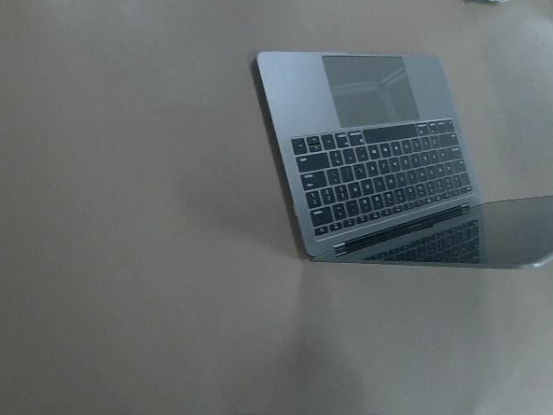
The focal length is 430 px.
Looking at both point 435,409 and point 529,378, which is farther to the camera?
point 529,378

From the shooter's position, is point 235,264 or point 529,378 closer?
point 235,264

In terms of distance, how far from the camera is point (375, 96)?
0.510 m

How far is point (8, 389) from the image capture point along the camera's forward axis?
0.921 feet

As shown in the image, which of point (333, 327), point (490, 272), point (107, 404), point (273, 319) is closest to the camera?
point (107, 404)

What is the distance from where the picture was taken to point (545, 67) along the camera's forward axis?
2.586 ft

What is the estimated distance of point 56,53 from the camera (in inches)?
13.27

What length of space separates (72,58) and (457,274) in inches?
18.89

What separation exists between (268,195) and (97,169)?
0.502 ft

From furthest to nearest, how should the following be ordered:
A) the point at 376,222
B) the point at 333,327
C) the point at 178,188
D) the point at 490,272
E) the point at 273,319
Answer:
1. the point at 490,272
2. the point at 376,222
3. the point at 333,327
4. the point at 273,319
5. the point at 178,188

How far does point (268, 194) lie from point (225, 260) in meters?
0.078

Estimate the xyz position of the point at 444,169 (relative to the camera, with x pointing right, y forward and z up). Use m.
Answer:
(0.215, 0.553, 0.049)

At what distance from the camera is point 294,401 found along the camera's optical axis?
38.8 centimetres

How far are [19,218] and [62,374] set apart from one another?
0.366 feet

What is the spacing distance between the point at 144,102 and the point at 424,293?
0.368m

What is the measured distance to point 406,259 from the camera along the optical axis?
33.1 centimetres

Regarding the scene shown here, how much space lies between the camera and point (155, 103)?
37.2cm

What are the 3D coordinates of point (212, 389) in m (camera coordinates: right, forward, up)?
(-0.052, 0.351, -0.147)

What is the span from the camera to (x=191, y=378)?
13.55 inches

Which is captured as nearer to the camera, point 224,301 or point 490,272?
point 224,301

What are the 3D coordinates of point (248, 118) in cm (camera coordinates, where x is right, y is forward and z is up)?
(-2.7, 42.0, 8.6)

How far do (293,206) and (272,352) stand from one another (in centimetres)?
13.7

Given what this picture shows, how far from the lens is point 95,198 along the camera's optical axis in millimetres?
332
